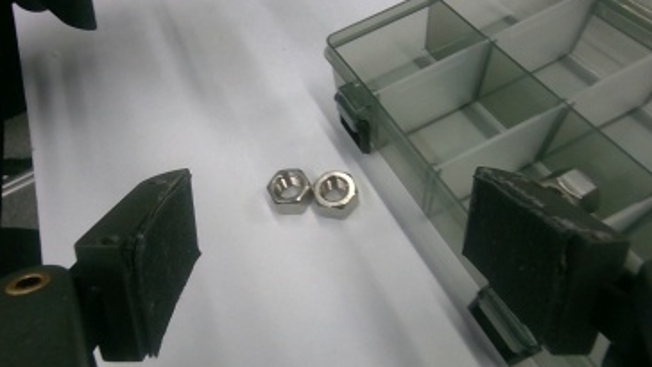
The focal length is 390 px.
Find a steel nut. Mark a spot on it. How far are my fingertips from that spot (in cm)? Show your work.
Where the fingertips would meet: at (334, 226), depth: about 11.2 cm
Steel nut: at (572, 183), depth: about 16.1 cm
Forward = object depth - fingertip depth = 16.1 - 11.2 = 4.9 cm
Right of the fingertips: about 10.3 cm
Down from the fingertips: about -1.5 cm
Distance = sqrt(forward^2 + right^2 + down^2) = sqrt(4.9^2 + 10.3^2 + (-1.5)^2) = 11.5 cm
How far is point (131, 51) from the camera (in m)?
0.297
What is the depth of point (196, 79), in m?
0.268
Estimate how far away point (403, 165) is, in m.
0.177
